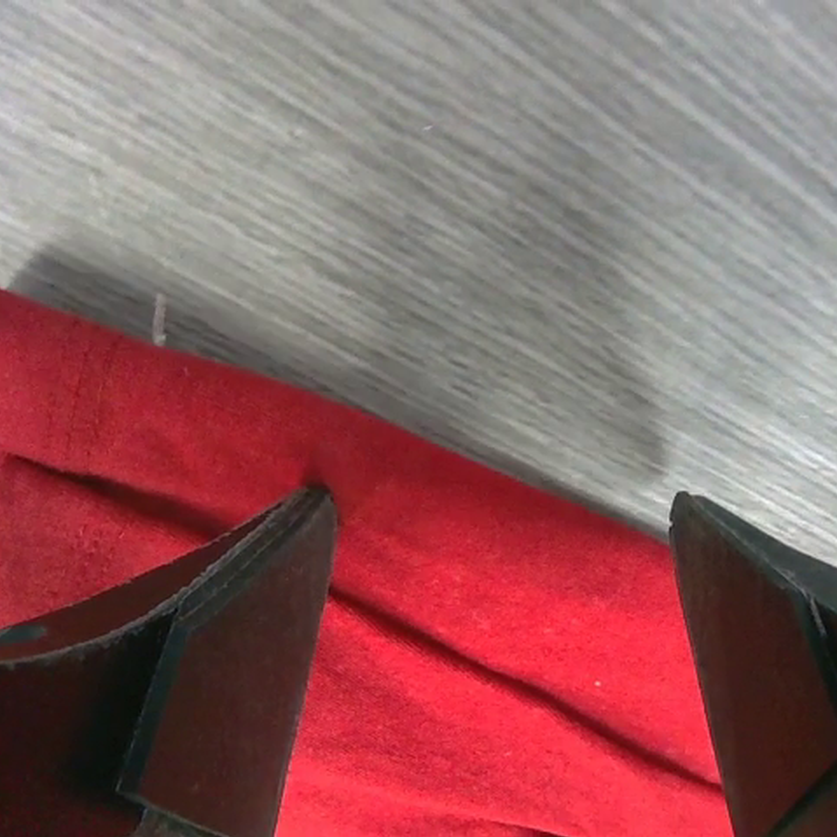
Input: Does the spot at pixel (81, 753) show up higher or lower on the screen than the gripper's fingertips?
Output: Lower
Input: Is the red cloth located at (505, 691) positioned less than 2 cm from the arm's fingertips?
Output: No
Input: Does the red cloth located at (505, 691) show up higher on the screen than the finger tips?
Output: No
